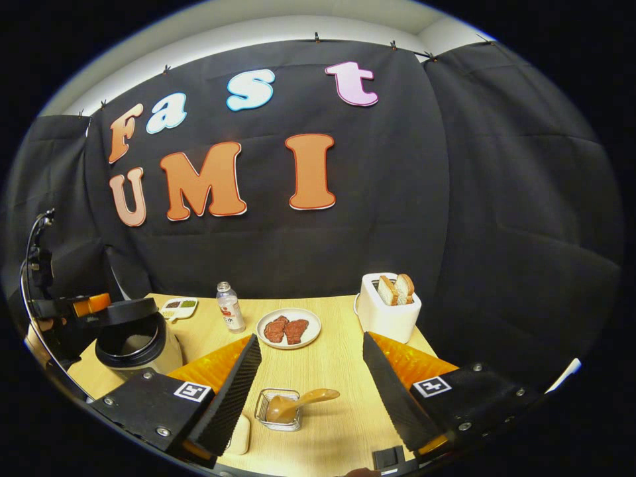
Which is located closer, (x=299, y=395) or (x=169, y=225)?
(x=299, y=395)

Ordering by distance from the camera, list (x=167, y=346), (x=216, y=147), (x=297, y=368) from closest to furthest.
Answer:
(x=167, y=346), (x=297, y=368), (x=216, y=147)

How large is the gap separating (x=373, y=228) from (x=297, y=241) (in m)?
0.286

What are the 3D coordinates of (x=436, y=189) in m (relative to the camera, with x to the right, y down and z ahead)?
(0.474, -0.223, 0.723)

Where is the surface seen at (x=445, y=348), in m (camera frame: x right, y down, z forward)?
(0.569, 0.539, 0.678)

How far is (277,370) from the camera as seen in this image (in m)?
0.426

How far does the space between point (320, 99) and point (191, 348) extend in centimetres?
105.0

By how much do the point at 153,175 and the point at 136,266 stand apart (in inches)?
21.56

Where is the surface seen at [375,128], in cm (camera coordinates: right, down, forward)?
(21.5, -45.3, 64.9)

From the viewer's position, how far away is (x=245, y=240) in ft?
2.484

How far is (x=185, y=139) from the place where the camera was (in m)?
0.627

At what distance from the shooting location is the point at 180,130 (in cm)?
61.4

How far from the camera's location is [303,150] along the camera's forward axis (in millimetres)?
661

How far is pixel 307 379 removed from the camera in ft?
1.277

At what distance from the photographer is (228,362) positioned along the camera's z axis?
0.304 ft

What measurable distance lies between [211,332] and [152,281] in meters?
0.554

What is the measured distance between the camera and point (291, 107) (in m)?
0.617

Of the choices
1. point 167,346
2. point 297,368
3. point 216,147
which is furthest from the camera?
point 216,147

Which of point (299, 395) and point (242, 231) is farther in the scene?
point (242, 231)

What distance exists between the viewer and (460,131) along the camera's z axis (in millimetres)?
587

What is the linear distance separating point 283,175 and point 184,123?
20.34 inches

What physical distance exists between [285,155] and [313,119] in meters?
0.181

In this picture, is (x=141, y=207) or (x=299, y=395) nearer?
(x=299, y=395)
